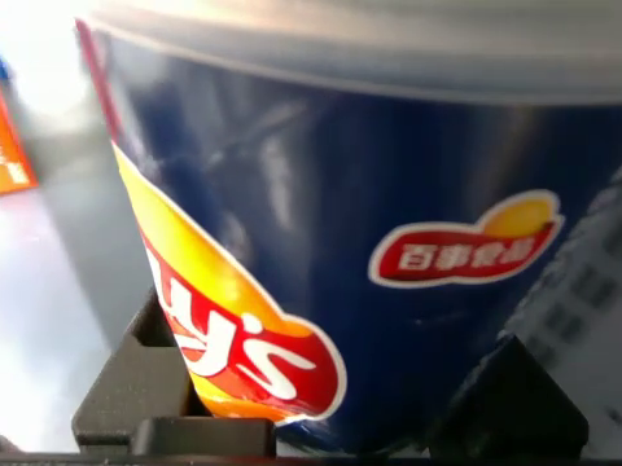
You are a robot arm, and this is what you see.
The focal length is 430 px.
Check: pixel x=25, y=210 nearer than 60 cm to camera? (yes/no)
yes
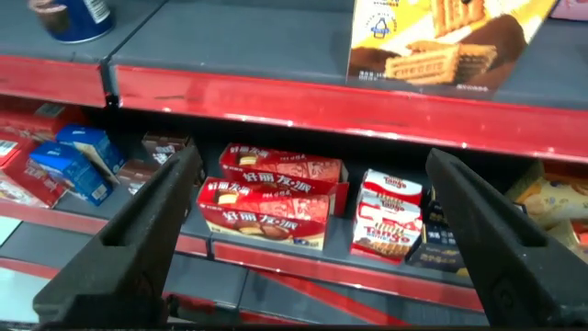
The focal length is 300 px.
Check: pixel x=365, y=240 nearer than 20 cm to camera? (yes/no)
no
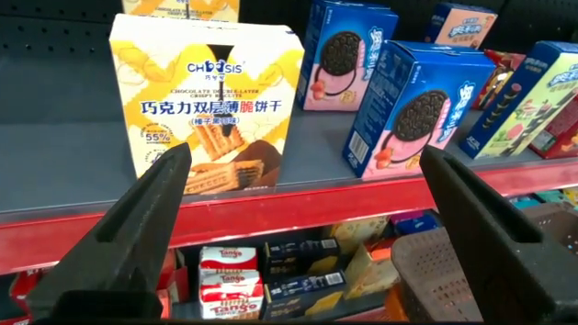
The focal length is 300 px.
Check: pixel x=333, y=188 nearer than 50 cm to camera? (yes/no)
yes
